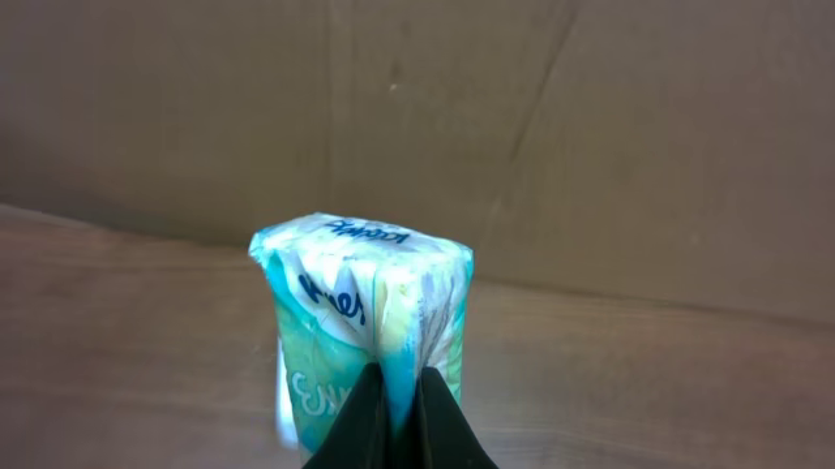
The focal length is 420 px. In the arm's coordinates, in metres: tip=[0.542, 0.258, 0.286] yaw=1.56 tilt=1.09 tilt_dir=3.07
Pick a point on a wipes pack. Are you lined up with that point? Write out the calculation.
Wipes pack: at (369, 279)
Where the gripper would land if it went straight down: (412, 387)
Gap right in the image ≈ -0.012 m
Gap up in the image ≈ 0.016 m
Image right, in the arm's axes = (cos(yaw), sin(yaw)) = (cos(1.56), sin(1.56)) = (0.011, 1.000)
Image up, in the arm's axes = (-sin(yaw), cos(yaw)) = (-1.000, 0.011)
Move = gap right * image right + gap up * image up = -0.012 * (0.011, 1.000) + 0.016 * (-1.000, 0.011) = (-0.016, -0.012) m
Target = tip + move = (0.542, 0.258) + (-0.016, -0.012) = (0.526, 0.246) m
Distance to move = sqrt((-0.016)^2 + (-0.012)^2) = 0.02000 m
Lined up (within 0.02 m)? 0.02000 >= 0.02, so no
